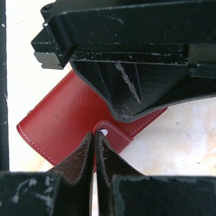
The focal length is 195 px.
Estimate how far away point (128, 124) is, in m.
0.16
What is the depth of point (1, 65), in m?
0.16
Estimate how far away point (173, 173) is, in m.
0.20
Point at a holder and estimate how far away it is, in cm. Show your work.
Pixel: (63, 122)
Endpoints: (56, 84), (122, 150)
Size in the image = sqrt((122 - 56)^2 + (150 - 84)^2) = 93 px
Real size: about 7.6 cm
Depth = focal length * real size / size in the image = 195 * 7.6 / 93 = 15.9 cm
